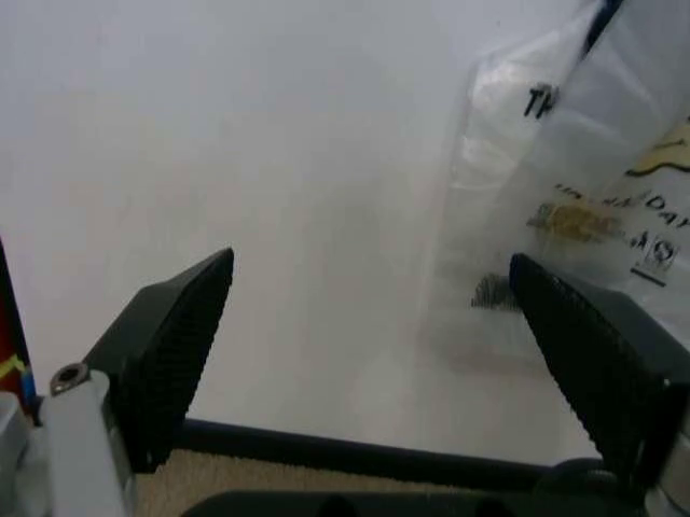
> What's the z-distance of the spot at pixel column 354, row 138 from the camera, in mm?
roughly 452 millimeters
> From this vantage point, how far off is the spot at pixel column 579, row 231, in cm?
roughly 44.6 centimeters
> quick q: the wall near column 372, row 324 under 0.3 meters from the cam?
no
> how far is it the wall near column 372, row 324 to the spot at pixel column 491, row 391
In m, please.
roughly 0.202 meters
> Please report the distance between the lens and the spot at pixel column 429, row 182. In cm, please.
roughly 46.3 centimeters
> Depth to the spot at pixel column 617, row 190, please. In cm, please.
roughly 43.2 centimeters
